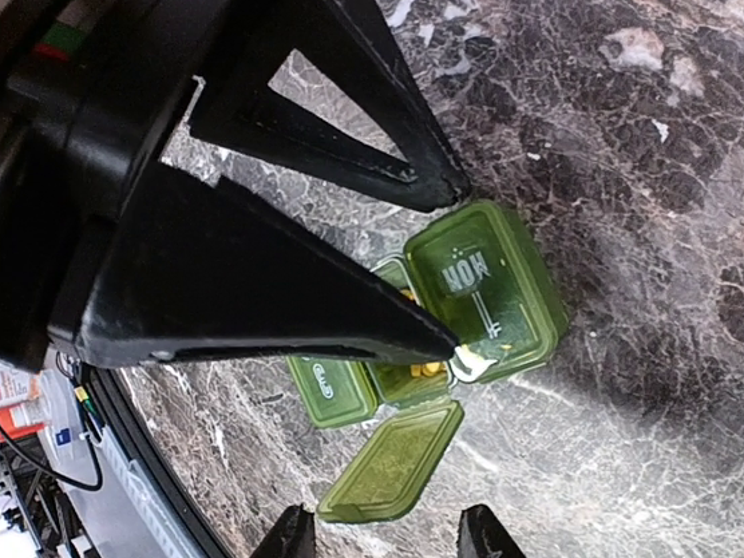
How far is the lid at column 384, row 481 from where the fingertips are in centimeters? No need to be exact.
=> From the end effector fingertips to the lid at column 384, row 481 it is 1 centimetre.
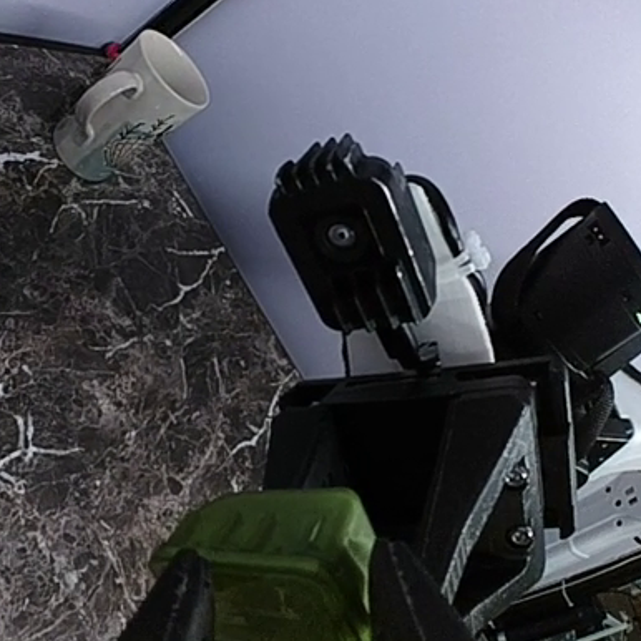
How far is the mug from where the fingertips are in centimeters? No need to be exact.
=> From the end effector fingertips to the mug it is 44 centimetres.
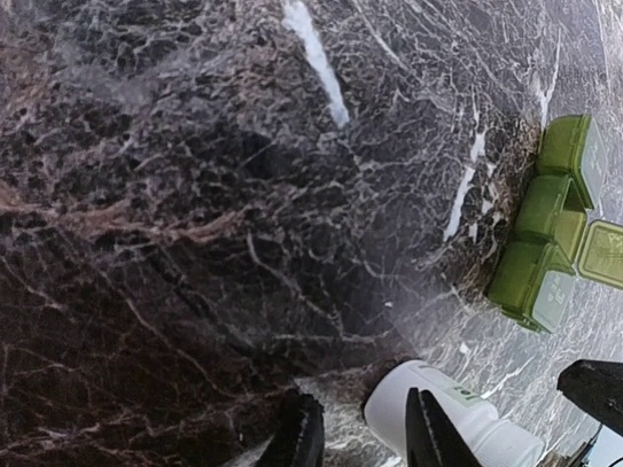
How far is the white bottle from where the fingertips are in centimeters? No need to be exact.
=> From the end effector fingertips to the white bottle it is 4 centimetres.
